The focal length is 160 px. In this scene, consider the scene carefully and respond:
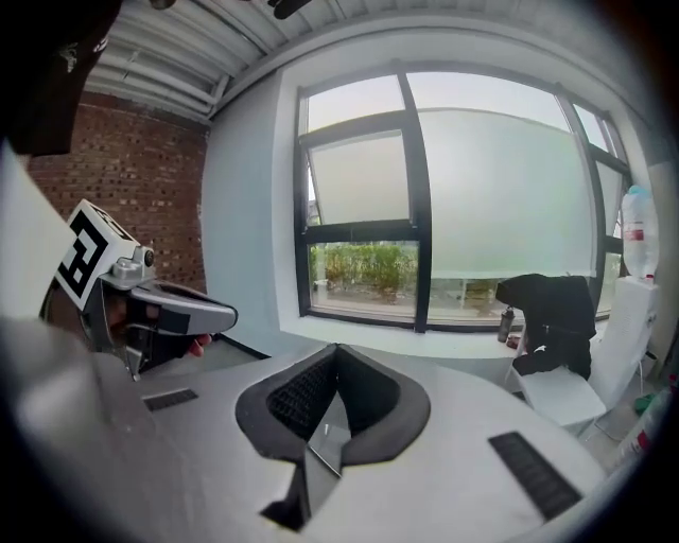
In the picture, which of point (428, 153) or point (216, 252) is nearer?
point (428, 153)

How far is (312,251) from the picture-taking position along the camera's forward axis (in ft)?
4.292

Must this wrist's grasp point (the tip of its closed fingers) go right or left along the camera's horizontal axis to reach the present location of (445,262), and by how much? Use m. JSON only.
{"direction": "right", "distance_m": 0.679}

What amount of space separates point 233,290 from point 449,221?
1.691 m

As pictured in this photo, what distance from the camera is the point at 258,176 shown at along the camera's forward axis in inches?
38.47

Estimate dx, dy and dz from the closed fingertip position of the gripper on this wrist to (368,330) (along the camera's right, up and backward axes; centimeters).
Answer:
(20.8, -36.9, -93.2)

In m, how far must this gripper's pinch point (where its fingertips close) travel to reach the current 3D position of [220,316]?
0.114

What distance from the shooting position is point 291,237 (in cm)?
115.8

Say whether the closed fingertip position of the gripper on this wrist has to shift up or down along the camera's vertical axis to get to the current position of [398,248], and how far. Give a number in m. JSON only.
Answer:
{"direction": "up", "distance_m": 0.186}

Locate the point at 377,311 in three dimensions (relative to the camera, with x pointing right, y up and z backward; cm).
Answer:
(28.5, -32.3, -116.1)

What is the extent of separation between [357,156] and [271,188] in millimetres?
658

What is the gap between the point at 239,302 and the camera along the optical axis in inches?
48.04

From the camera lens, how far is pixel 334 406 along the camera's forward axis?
79.4 cm

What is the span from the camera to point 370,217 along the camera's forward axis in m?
1.060

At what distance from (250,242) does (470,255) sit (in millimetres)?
1479

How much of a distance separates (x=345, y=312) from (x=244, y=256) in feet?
2.899

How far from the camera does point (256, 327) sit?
1.171 m

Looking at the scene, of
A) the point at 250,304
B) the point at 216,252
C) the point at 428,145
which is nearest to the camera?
the point at 428,145

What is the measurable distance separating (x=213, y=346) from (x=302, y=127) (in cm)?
225.5

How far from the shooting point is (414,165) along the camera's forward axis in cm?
83.9

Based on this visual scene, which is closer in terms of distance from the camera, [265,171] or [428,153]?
[428,153]

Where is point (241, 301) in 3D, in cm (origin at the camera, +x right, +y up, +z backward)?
(-81.3, -27.9, -120.3)

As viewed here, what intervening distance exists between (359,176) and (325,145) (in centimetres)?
41.4

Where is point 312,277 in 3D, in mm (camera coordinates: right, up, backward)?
(-225, -77, -1337)

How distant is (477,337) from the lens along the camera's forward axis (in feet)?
2.539

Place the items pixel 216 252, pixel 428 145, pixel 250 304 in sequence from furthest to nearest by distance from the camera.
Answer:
pixel 216 252
pixel 250 304
pixel 428 145

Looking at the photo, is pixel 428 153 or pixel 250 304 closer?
pixel 428 153
